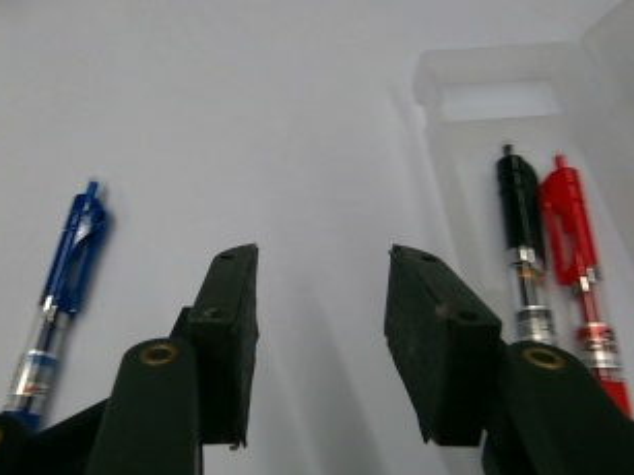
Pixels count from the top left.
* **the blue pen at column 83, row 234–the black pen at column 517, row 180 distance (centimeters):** 18
